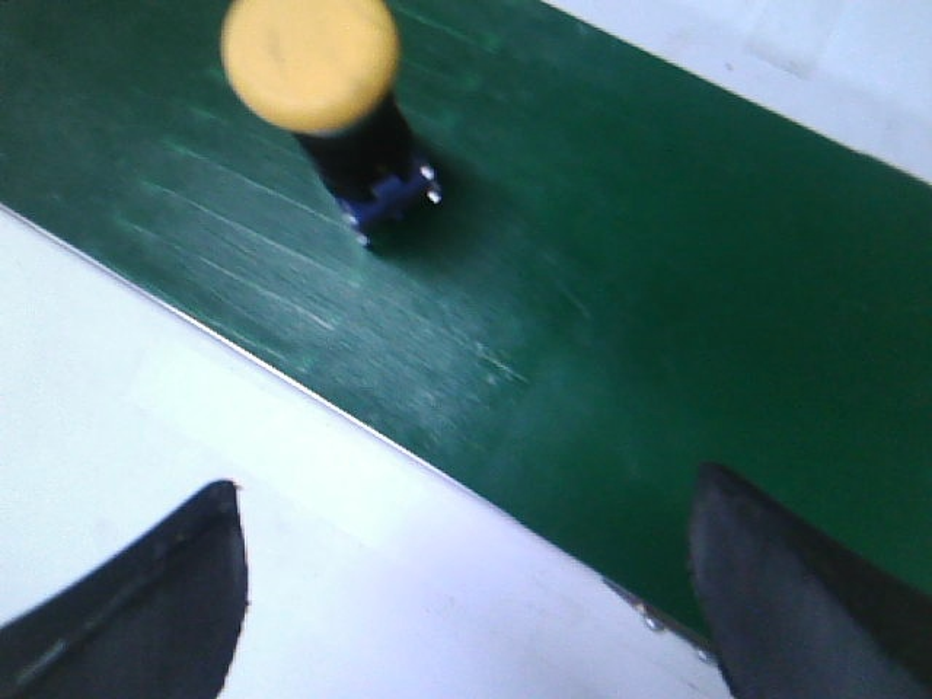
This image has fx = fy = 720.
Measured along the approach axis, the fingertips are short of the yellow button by 62 millimeters.
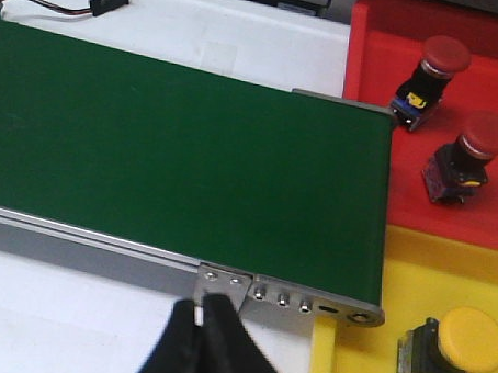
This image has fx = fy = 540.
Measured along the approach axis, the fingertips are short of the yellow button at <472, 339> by 160 millimeters.
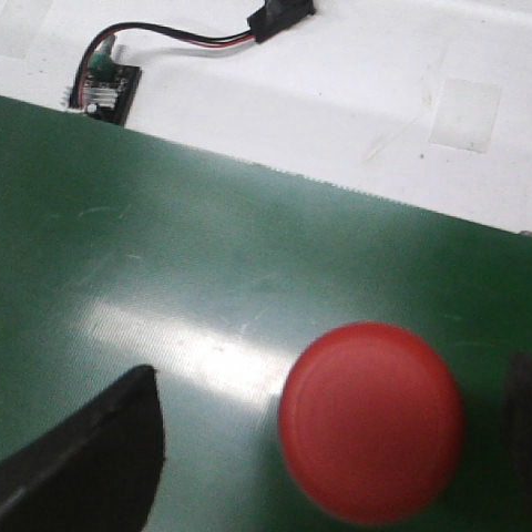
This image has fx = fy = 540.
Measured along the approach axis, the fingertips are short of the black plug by 243 millimeters.
